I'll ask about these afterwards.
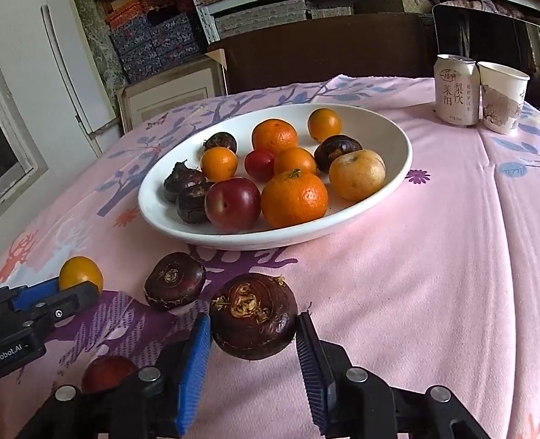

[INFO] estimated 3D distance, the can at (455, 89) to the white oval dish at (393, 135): 14.5 cm.
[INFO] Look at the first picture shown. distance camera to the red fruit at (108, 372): 11.7 cm.
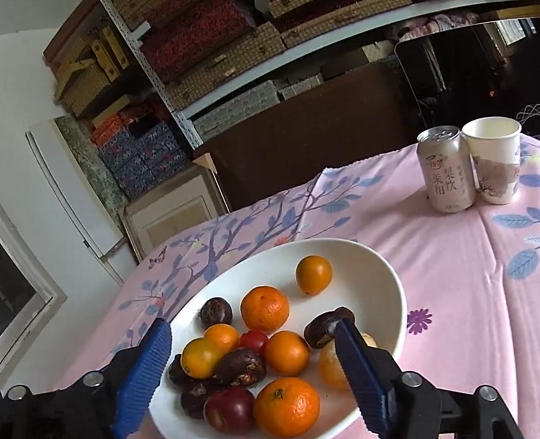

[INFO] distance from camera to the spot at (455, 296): 20.0 cm.
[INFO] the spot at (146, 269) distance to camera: 62.0 cm.
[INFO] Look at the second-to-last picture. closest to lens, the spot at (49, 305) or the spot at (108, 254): The spot at (49, 305).
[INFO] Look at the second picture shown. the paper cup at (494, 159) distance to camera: 22.6 cm.
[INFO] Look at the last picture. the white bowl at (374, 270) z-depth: 24.5 cm.
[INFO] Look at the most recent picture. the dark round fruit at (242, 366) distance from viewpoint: 19.8 cm.
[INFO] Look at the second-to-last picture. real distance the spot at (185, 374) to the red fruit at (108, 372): 8.1 cm.
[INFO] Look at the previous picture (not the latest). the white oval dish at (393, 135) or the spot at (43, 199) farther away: The spot at (43, 199).
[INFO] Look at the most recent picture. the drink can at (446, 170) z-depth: 26.6 cm.
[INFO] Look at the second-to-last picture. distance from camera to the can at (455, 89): 27.5 cm.
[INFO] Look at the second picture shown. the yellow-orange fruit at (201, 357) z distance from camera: 21.8 cm.
